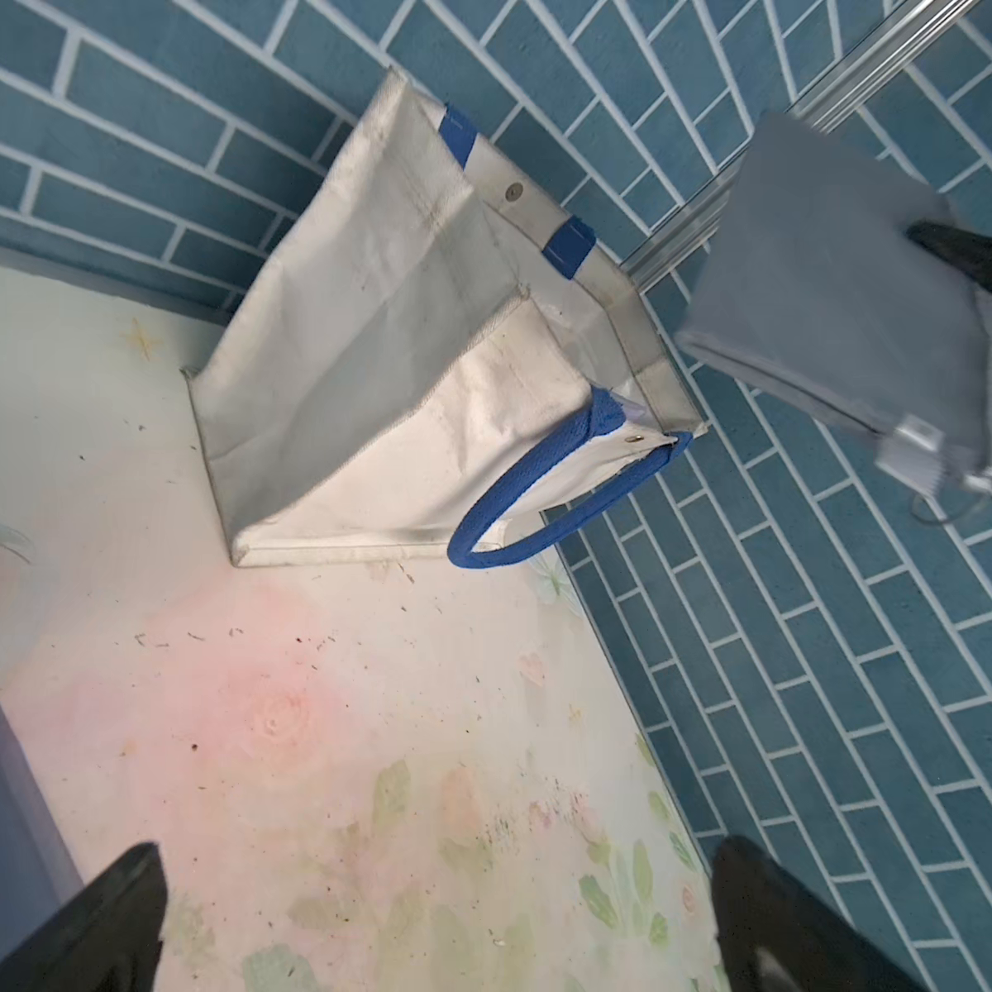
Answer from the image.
[INFO] the off-white bag at pixel (377,345) left/right from fingers: left: 3.5cm
[INFO] TCP approach offset of the off-white bag at pixel (377,345): 25.9cm
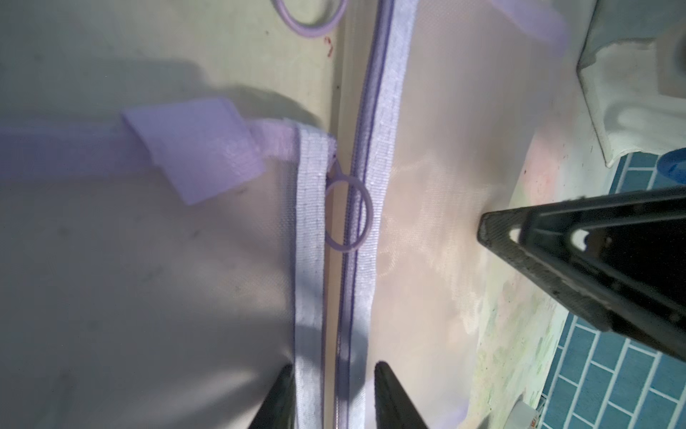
[INFO] the pouch at pixel (427,186) left/right from fingers: right: 4.1cm
[INFO] TCP approach offset of the pouch at pixel (427,186): 4.1cm
